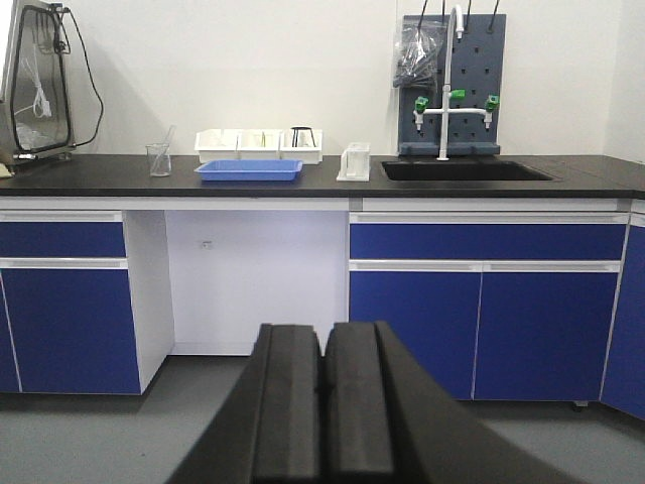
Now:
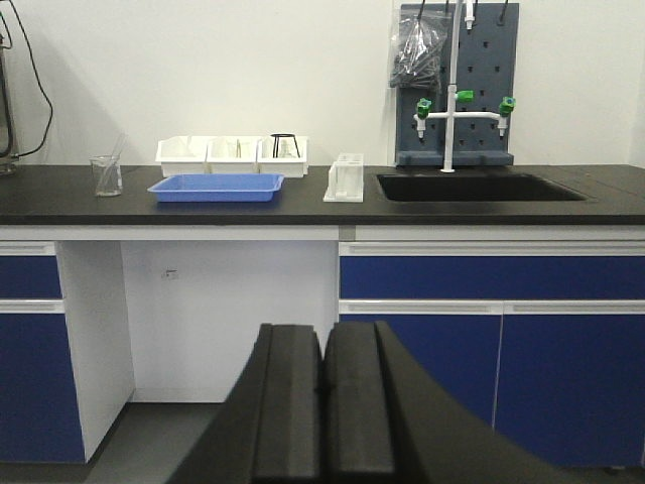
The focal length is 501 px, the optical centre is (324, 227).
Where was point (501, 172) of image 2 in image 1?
[489, 160]
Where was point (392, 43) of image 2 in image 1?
[395, 49]
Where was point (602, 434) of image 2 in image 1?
[565, 373]
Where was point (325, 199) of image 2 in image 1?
[337, 178]
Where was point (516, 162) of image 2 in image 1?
[503, 152]
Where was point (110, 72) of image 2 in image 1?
[153, 73]
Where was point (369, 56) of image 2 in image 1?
[376, 60]
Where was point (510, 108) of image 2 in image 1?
[494, 104]
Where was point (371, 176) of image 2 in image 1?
[376, 163]
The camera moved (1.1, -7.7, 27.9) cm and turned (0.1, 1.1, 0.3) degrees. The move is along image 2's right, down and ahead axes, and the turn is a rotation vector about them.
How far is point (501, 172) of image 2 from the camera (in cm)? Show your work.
In image 1: (489, 160)
Lens distortion: small
Corrected for the turn = (489, 160) rotated by (-0.1, -1.1, -0.3) degrees = (478, 160)
Disparity in x = 478 - 501 = -23 px
Pixels from centre = 478 - 324 = 154 px
Depth = (focal length × move right - pixels from centre × move ahead) / disparity = (501 × 1.1 - 154 × 27.9) / (-23) = (551.1 - 4296.6) / (-23) = -3745.5 / (-23) = 162.8 cm
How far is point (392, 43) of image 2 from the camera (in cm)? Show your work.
In image 1: (395, 49)
Lens distortion: small
Corrected for the turn = (395, 49) rotated by (-0.1, -1.1, -0.3) degrees = (384, 50)
Disparity in x = 384 - 392 = -8 px, too small to triangulate
Depth by eye ≈ 169.5 cm
